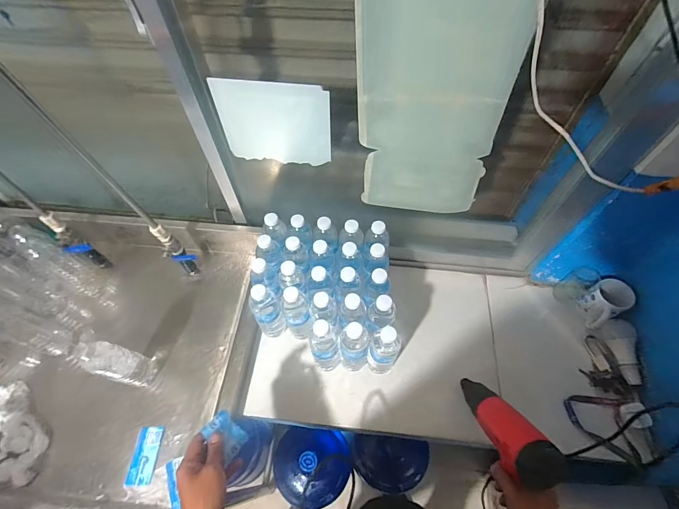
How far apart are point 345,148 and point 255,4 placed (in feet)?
1.279

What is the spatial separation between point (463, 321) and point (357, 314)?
0.328 meters

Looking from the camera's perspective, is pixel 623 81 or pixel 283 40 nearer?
pixel 623 81

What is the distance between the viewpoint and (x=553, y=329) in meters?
0.866

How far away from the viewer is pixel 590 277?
33.82 inches

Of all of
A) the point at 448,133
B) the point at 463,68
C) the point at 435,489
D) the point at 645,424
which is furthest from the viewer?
the point at 435,489

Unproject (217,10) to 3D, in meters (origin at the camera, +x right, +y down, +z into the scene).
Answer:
(-0.257, -0.514, 0.724)

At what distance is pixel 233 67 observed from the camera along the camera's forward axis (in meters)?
0.826

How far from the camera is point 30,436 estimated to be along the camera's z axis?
27.72 inches

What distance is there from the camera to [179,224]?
2.864 ft

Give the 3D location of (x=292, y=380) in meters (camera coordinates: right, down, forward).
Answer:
(-0.112, 0.299, 0.792)

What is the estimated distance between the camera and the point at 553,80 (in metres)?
0.877

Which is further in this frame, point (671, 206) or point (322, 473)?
point (322, 473)

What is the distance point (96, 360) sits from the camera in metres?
0.612

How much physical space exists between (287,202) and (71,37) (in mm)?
657

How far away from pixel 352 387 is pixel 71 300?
2.529 feet

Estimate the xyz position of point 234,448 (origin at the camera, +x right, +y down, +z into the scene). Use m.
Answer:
(-0.170, 0.317, 0.544)

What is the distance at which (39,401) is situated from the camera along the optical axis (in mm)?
747

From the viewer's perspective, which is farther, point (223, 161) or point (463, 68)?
point (223, 161)

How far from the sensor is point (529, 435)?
0.534 m

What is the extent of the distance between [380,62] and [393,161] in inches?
7.56

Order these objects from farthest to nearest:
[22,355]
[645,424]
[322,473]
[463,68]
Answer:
[322,473]
[22,355]
[645,424]
[463,68]

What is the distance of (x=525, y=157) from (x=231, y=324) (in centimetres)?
92.9
